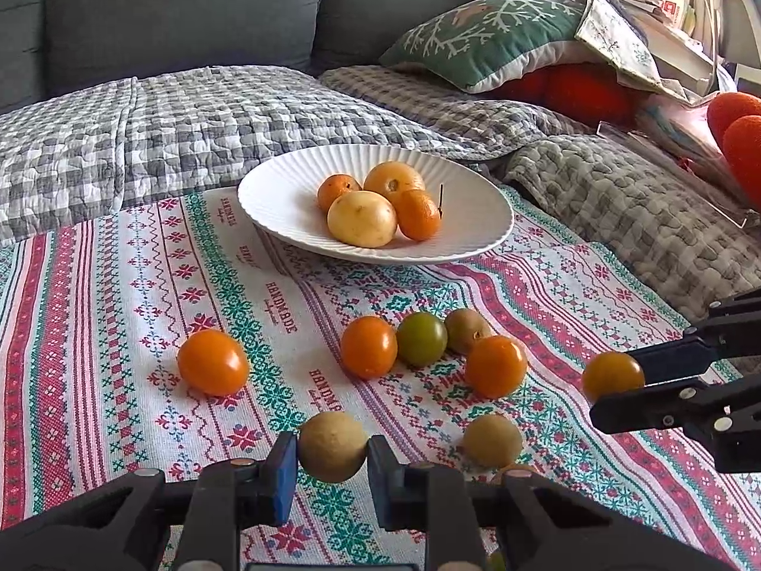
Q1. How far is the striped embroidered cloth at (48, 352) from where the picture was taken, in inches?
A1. The camera is 9.1 in from the striped embroidered cloth at (48, 352).

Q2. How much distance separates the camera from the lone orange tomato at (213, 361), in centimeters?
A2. 21.3 cm from the camera.

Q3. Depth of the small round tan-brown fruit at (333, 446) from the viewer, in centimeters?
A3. 14.4 cm from the camera.

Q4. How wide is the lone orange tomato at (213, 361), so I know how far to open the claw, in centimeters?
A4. Around 3.8 cm across.

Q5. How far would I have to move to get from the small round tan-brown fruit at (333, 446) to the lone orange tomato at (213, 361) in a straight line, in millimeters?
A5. About 95 mm, straight-line.

